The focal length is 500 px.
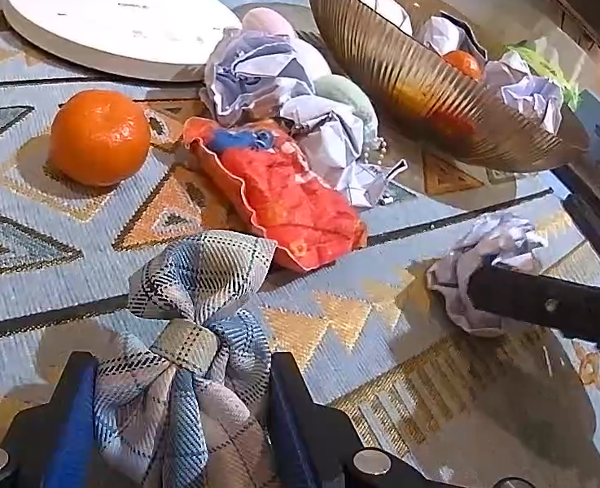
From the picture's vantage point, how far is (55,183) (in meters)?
0.171

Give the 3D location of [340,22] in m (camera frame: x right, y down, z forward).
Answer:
(0.032, -0.141, 0.302)

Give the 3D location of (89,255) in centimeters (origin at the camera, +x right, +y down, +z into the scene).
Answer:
(-7.0, 0.4, 15.8)

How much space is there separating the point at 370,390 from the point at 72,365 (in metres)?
0.112

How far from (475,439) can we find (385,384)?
0.049m

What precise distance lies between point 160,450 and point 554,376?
0.745 ft

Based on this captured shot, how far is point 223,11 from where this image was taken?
319mm

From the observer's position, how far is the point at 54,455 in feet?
0.236

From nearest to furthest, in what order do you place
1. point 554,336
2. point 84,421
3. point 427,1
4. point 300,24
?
point 84,421
point 554,336
point 300,24
point 427,1

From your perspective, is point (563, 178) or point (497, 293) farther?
point (563, 178)

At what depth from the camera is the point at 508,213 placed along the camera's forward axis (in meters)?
0.351

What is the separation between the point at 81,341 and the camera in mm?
136

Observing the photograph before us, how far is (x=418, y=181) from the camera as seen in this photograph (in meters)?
0.310

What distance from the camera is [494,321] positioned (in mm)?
213

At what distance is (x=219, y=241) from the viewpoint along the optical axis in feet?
0.393

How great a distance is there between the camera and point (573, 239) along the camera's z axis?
0.394 m

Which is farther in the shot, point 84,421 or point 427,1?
point 427,1

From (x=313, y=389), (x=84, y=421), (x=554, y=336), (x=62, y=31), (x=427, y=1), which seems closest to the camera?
(x=84, y=421)

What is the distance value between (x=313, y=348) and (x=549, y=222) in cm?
30.2

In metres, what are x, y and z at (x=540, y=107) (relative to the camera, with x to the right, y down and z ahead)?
(0.158, -0.083, 0.286)

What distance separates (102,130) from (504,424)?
0.204m

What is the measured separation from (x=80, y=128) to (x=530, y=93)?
271mm
